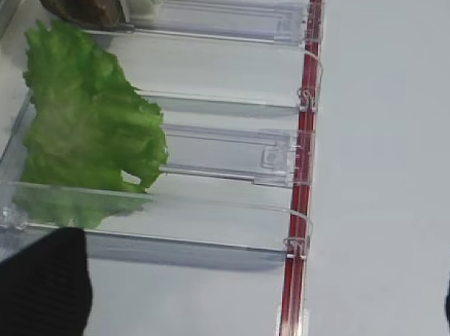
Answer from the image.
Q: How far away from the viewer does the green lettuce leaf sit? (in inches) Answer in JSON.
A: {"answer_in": 10.2}
